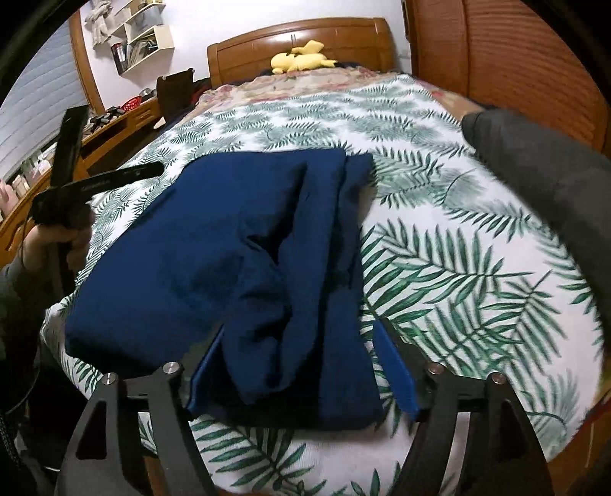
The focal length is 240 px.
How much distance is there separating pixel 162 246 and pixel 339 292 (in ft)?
0.432

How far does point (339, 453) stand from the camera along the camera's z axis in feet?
0.263

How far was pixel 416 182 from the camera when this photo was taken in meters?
0.242

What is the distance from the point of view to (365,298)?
0.142 meters

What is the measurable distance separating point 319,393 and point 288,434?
0.096 feet

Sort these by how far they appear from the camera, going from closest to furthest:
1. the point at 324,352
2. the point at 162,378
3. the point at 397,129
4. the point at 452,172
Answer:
the point at 162,378 < the point at 324,352 < the point at 452,172 < the point at 397,129

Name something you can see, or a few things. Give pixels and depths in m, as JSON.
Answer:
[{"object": "navy blue garment", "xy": [244, 244], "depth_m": 0.150}]

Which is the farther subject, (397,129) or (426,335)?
(397,129)

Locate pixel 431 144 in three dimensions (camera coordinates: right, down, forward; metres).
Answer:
(0.203, -0.171, 0.308)

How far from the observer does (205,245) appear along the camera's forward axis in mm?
154

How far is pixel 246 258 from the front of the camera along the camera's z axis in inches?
5.59

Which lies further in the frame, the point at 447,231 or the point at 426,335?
the point at 447,231

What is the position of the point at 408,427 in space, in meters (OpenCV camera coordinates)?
(0.050, 0.083, 0.081)

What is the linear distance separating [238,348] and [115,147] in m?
1.638

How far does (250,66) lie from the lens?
1285 millimetres

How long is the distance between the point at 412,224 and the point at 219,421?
0.205 meters

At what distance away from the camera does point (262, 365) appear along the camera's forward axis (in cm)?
9.5

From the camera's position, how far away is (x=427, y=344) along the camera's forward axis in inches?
4.37
